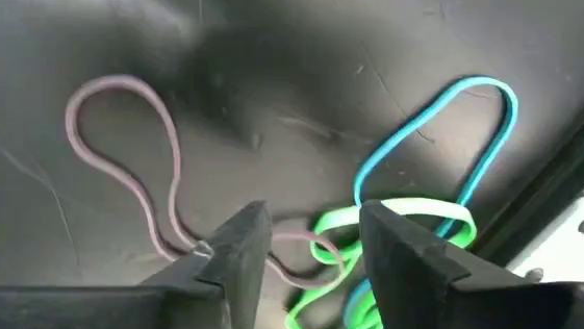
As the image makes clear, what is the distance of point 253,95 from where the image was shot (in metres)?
0.123

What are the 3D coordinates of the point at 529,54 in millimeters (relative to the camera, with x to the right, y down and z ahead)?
(92, -43, 131)

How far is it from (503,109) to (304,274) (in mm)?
118

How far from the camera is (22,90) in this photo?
11.0cm

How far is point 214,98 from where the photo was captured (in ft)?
0.399

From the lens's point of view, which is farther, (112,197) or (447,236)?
(447,236)

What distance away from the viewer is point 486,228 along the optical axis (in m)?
0.173

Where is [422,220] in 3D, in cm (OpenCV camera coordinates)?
(6.3, 2.7, 16.3)

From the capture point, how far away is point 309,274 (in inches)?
6.79

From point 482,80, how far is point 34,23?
0.516 ft

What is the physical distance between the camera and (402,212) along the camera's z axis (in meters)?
0.154

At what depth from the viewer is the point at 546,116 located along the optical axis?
14.6 cm

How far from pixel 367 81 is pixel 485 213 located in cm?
9.7

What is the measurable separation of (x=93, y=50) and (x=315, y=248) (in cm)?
12.1

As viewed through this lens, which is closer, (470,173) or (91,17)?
(91,17)

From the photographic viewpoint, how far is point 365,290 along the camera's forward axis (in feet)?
0.597

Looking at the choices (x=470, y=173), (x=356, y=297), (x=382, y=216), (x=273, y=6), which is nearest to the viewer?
(x=382, y=216)
